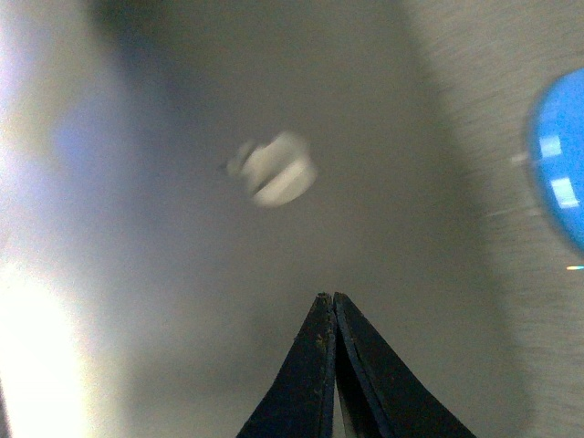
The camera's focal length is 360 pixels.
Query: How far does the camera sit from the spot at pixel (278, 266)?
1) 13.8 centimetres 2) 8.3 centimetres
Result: 1) 13.8 centimetres
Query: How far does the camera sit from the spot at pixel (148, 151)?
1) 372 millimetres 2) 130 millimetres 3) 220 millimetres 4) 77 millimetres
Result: 2) 130 millimetres
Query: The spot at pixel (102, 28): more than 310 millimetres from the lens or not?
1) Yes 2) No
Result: 2) No
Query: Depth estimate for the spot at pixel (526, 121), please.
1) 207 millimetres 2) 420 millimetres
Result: 1) 207 millimetres
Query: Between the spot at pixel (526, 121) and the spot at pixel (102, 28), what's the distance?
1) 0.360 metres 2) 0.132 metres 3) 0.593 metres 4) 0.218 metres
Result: 4) 0.218 metres
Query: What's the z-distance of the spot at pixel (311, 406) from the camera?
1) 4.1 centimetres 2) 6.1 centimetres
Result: 2) 6.1 centimetres
